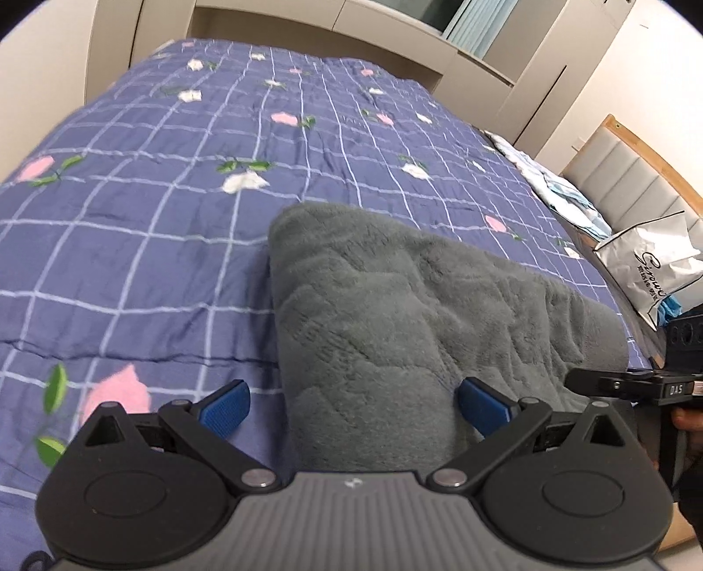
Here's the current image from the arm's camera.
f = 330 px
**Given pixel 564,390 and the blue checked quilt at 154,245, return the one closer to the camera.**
pixel 564,390

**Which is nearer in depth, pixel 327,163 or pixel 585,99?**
pixel 327,163

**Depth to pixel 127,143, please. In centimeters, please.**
26.2

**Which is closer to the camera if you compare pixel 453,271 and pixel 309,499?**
pixel 309,499

